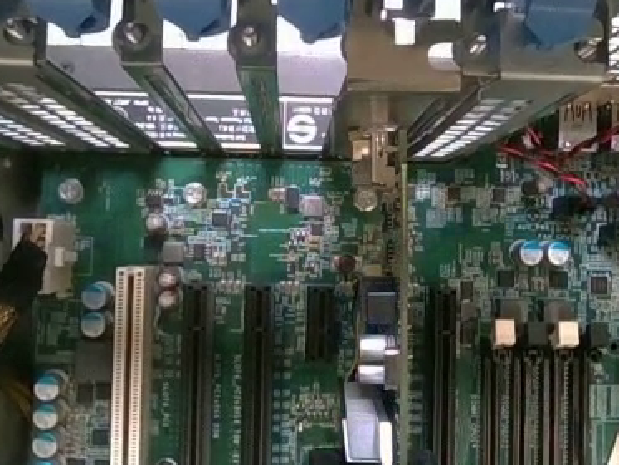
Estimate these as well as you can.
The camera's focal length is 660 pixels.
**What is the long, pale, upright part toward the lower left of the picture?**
It is a white expansion slot on the motherboard.

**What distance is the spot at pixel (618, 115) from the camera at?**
roughly 21 centimetres

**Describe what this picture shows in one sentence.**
It shows the inside of a computer, with a green motherboard, expansion slots, an upright card plugged in, and metal slot brackets along the top.

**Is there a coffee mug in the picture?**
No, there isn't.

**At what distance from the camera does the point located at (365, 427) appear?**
roughly 14 centimetres

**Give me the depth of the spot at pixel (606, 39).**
roughly 12 centimetres

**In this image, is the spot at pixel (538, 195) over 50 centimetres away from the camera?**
no

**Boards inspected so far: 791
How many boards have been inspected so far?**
791 boards

